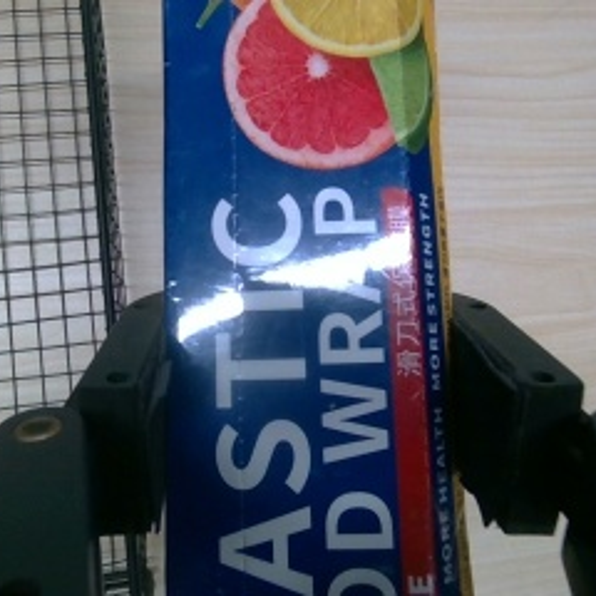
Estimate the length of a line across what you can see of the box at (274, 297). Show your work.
Actual size ≈ 4.2 cm
Edges: (168, 298), (446, 296)
Size in pixels = √((446 − 168)² + (298 − 296)²) = 278 px
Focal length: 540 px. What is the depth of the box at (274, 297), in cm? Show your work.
Distance = focal length × actual size / size in pixels = 540 × 4.2 / 278 = 8.2 cm
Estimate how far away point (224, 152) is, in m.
0.083
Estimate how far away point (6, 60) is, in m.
0.263
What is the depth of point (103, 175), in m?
0.188
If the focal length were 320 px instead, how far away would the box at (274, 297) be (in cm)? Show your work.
Distance = focal length × actual size / size in pixels = 320 × 4.2 / 278 = 4.8 cm
